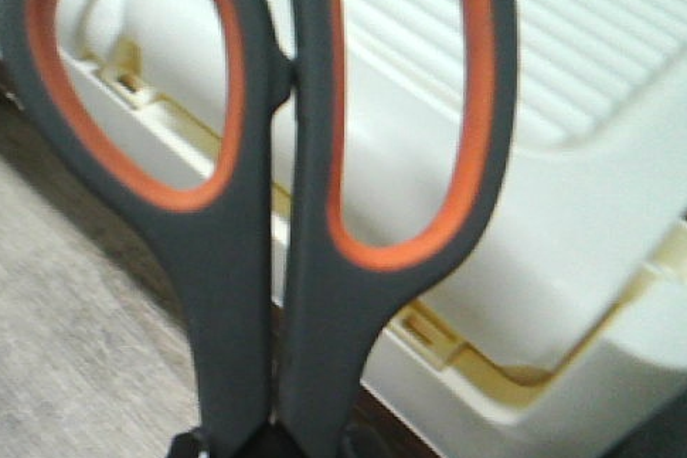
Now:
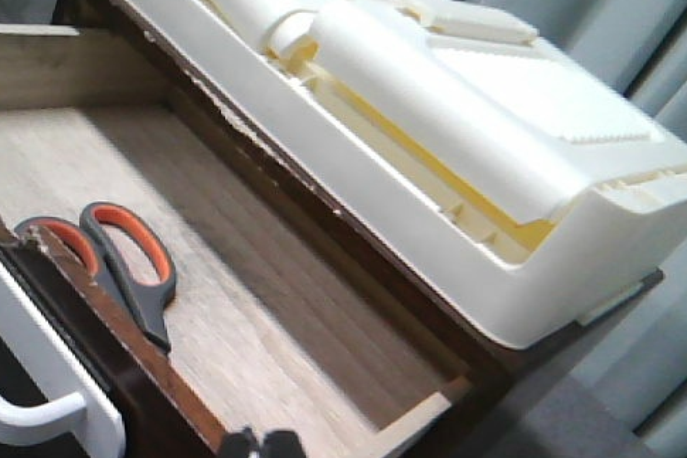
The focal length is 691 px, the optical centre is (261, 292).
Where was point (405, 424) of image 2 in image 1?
out of view
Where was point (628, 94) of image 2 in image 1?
out of view
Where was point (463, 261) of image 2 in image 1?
[426, 393]
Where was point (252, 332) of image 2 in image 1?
hidden
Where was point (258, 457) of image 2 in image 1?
on the gripper
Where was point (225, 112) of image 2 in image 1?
hidden
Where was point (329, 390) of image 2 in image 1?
out of view
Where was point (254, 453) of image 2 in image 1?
on the gripper
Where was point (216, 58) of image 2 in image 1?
hidden
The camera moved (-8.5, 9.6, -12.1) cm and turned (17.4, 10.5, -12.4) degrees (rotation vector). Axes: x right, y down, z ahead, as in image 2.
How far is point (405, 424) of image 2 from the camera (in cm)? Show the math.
In image 1: out of view, so can't triangulate
Depth ≈ 27.7 cm
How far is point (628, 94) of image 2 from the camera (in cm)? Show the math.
In image 1: out of view, so can't triangulate
Depth ≈ 69.5 cm
